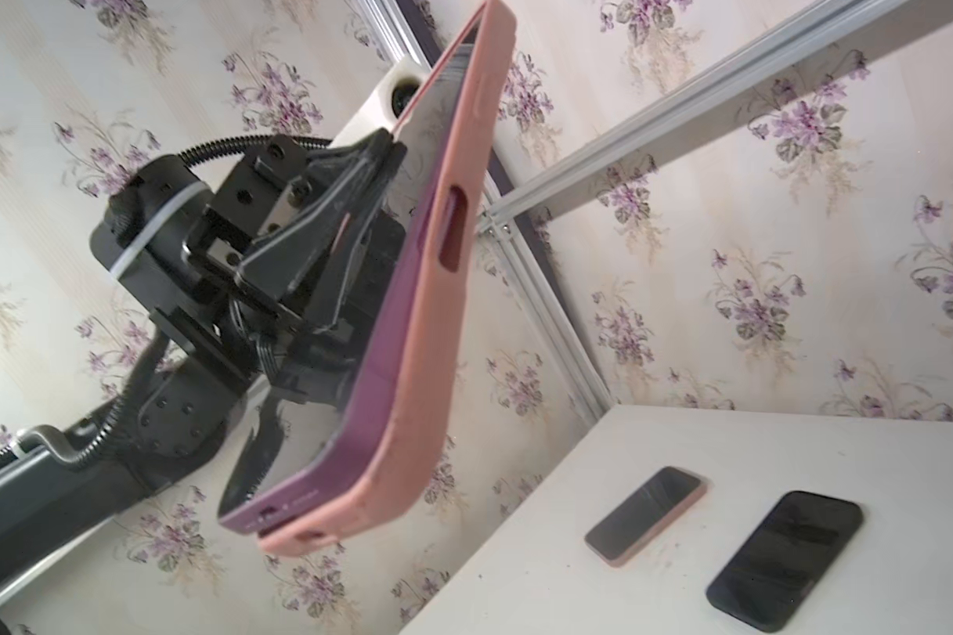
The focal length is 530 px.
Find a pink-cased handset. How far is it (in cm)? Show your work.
Pixel: (645, 514)
Edges: (598, 554), (692, 473)
Size in the image = √((692 − 598)² + (554 − 473)²) = 124 px
True size ≈ 15.1 cm
Depth = focal length × true size ÷ size in the image = 530 × 15.1 ÷ 124 = 64.5 cm
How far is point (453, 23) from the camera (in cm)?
80.3
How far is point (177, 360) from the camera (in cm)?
29.4
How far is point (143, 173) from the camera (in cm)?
28.1
